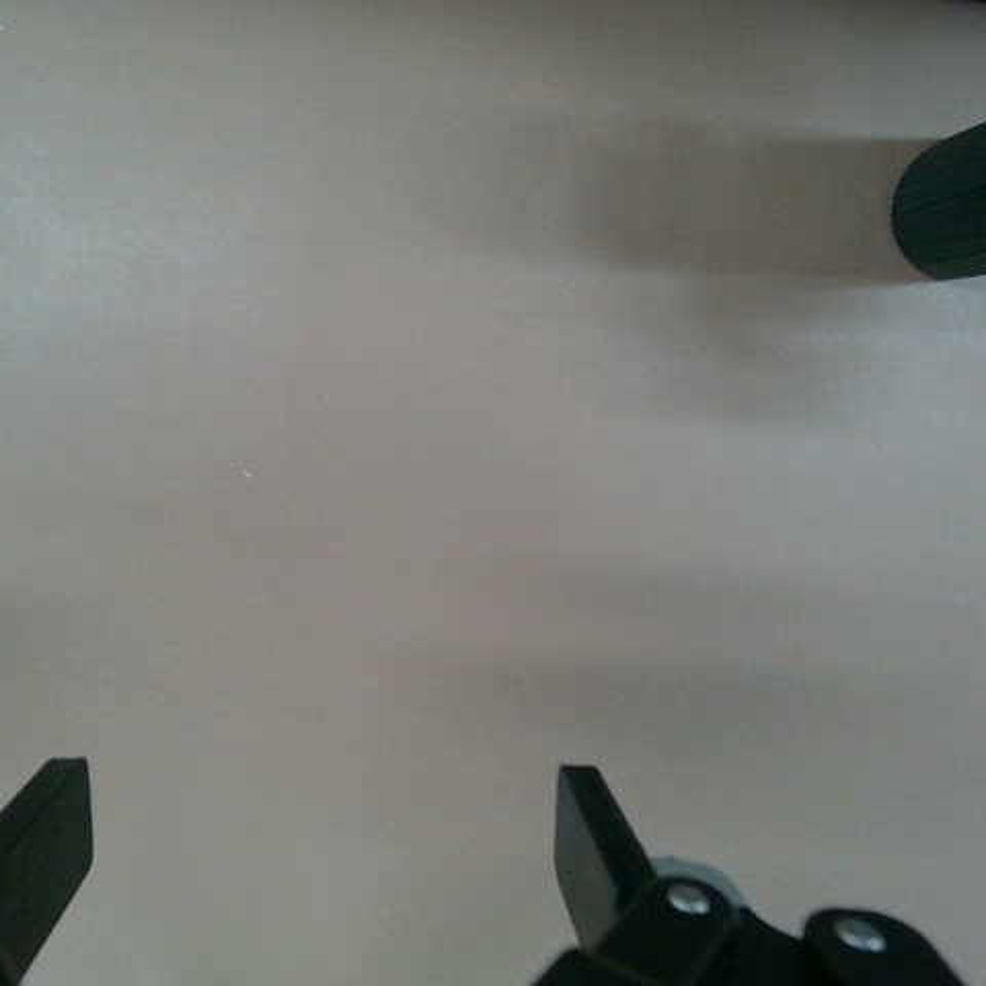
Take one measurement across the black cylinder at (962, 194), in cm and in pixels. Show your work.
True size ≈ 9.0 cm
Opposite edges: (962, 132), (962, 278)
Size in the image = 278 - 132 = 146 px
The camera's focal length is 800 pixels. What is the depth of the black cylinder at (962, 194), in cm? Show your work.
Depth = focal length · true size / size in the image = 800 · 9.0 / 146 = 49.3 cm
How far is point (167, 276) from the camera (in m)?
0.54
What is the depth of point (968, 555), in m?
0.58
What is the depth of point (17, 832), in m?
0.12
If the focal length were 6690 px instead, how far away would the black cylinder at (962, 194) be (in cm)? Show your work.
Depth = focal length · true size / size in the image = 6690 · 9.0 / 146 = 412.4 cm
